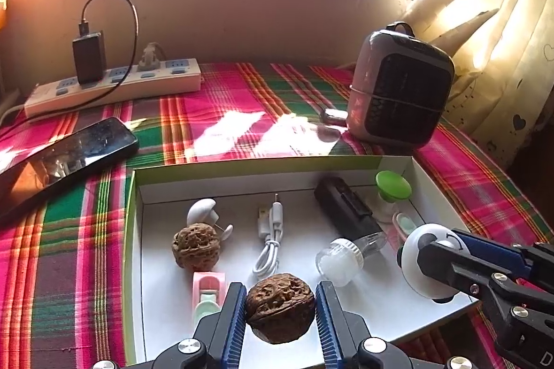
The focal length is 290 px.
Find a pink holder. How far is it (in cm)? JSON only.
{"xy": [207, 297], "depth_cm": 14.6}
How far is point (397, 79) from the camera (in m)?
0.257
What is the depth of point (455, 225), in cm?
20.8
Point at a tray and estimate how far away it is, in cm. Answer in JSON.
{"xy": [392, 162], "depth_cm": 24.8}
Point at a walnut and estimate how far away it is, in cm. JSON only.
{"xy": [278, 312], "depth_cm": 10.4}
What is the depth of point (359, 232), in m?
0.198
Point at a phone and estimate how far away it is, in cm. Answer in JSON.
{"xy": [63, 165], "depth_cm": 20.6}
